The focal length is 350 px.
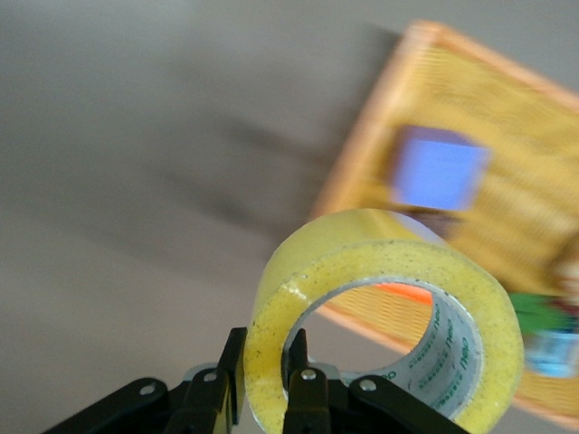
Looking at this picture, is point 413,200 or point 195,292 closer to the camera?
point 413,200

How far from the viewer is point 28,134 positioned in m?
0.41

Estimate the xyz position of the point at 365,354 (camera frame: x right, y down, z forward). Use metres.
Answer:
(0.098, 0.182, 0.465)

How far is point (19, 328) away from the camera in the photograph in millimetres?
514

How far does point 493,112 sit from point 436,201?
106 mm

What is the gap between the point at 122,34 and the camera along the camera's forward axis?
361 millimetres

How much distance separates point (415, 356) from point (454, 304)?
0.06 m

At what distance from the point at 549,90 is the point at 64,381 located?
715 millimetres

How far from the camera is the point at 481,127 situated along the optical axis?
35.1 cm

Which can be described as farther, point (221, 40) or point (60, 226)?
point (60, 226)

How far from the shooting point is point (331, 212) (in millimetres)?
339

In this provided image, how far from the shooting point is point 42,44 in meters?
0.37

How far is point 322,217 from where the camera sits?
0.16 meters

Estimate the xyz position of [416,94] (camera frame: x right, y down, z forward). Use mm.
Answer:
(122, -121, 341)

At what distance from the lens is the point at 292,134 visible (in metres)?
0.38

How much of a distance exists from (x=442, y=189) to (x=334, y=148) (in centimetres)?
11.9

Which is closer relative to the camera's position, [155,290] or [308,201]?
[308,201]

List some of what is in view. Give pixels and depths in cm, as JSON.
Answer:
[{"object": "tape", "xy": [389, 316], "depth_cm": 40.1}, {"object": "cube", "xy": [441, 168], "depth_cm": 31.2}, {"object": "tray", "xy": [507, 172], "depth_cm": 36.5}]
